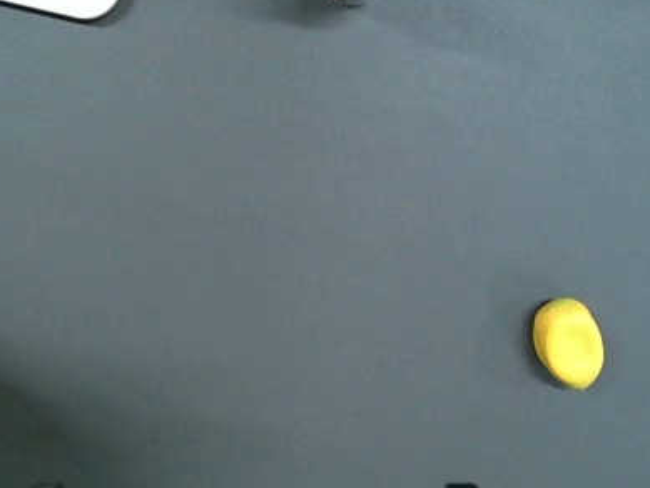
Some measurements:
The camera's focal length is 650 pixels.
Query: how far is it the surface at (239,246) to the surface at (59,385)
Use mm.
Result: 222 mm.
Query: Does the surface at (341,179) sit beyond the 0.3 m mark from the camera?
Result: Yep.
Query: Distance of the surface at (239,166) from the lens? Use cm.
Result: 58.9 cm.
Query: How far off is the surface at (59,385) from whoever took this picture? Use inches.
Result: 23.7 in.
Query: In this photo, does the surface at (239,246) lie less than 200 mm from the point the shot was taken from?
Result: Nope.
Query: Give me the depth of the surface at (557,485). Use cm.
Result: 62.8 cm.
